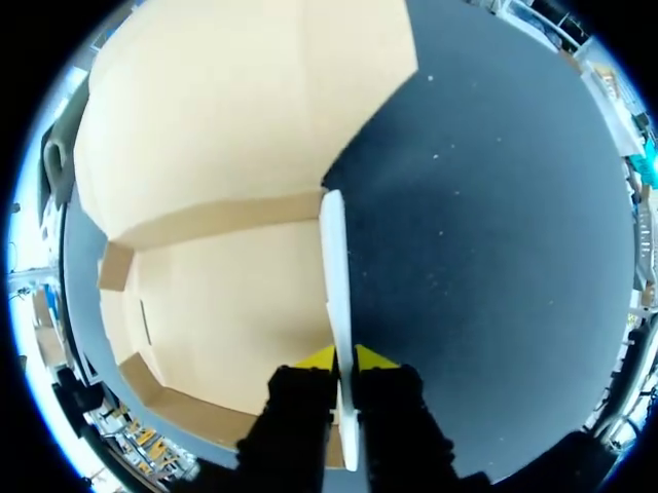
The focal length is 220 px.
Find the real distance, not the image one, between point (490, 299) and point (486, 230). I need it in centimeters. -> 4.1cm
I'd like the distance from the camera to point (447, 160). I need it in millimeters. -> 106mm
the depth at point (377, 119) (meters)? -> 0.109m
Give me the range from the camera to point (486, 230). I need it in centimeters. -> 10.5cm
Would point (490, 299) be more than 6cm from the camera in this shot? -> yes
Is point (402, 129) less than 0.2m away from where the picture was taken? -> yes
